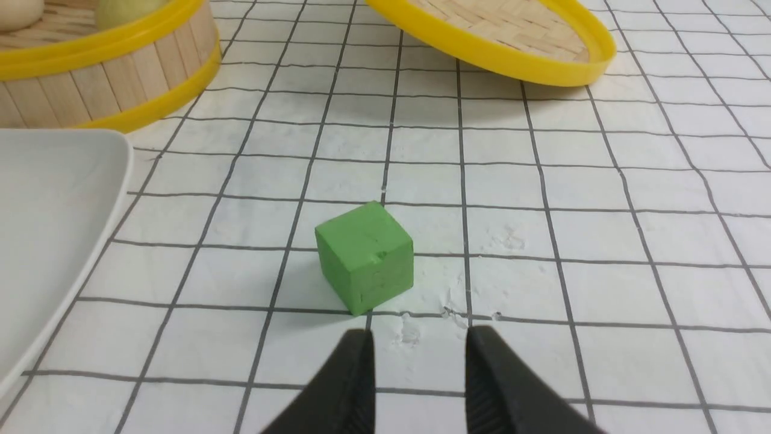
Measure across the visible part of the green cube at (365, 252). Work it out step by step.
Real size ≈ 4.7 cm
Opposite edges: (343, 213), (391, 298)
Size in the image = sqrt((391 - 343)^2 + (298 - 213)^2) = 98 px
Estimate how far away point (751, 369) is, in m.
0.236
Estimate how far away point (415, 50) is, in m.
0.451
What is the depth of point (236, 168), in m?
0.342
